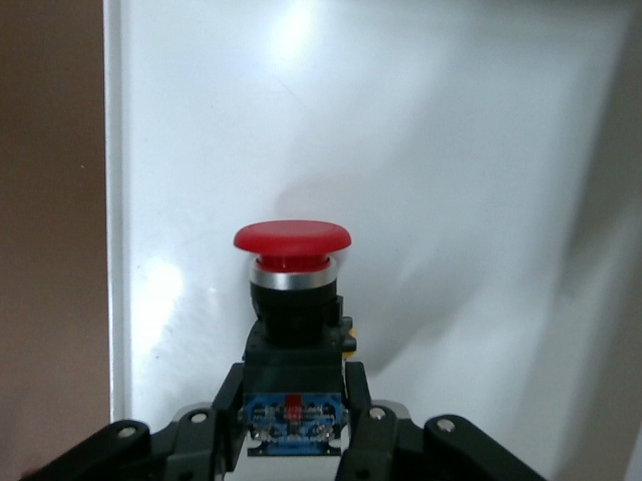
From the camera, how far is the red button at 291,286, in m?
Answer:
0.126 m from the camera.
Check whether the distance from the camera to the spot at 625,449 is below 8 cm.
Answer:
Nope
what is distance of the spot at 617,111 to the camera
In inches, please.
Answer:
Maybe 5.9 in.
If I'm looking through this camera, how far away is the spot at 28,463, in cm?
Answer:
Looks like 36.9 cm.
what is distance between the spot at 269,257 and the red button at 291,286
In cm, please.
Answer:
I'd say 1.2 cm.
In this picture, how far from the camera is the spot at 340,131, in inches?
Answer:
6.1 in, roughly.
